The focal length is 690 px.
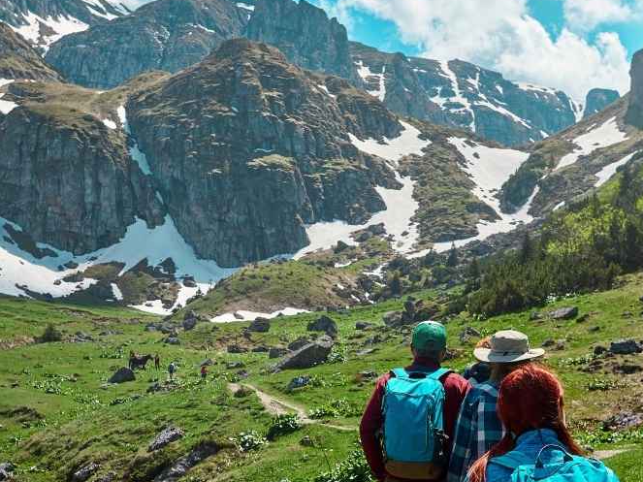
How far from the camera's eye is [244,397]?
45.8 meters

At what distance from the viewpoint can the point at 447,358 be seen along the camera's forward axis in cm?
5385

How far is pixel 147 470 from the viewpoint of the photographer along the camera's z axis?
3647 cm

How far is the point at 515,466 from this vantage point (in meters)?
5.41

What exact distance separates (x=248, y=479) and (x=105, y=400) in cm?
4067

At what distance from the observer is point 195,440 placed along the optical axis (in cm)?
3682

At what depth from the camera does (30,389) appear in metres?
70.3

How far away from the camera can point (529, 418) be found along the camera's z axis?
5590mm

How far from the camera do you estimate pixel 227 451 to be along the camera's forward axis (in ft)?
113

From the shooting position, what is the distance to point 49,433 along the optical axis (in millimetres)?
48876

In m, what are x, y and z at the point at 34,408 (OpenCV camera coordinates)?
(-25.80, 15.20, 59.77)

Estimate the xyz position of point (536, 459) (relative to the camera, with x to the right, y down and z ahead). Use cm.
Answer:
(167, 173, 533)

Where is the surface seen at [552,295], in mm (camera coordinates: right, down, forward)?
(26007, 6586, 79605)
